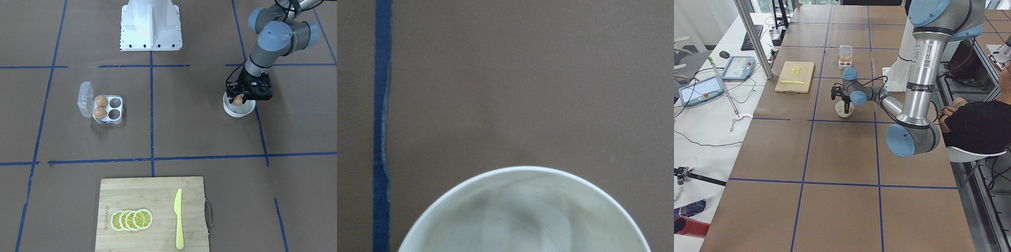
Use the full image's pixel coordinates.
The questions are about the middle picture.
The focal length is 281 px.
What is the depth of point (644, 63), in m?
0.179
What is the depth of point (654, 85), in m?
0.179
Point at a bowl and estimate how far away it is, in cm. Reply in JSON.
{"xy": [458, 238], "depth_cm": 16.0}
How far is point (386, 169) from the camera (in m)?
0.167
